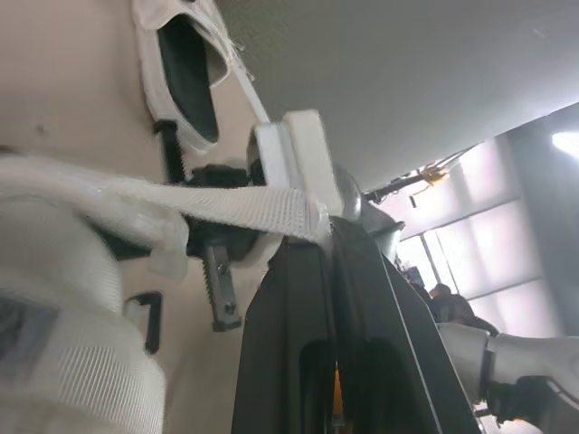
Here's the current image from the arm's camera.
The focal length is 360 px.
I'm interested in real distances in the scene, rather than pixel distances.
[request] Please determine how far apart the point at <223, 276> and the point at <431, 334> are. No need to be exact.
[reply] 12cm.
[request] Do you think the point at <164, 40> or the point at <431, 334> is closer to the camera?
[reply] The point at <431, 334>.
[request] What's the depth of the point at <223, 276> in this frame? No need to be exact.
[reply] 17cm.
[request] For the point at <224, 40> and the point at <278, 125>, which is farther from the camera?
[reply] The point at <224, 40>.
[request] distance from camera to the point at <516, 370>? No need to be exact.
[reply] 29cm.
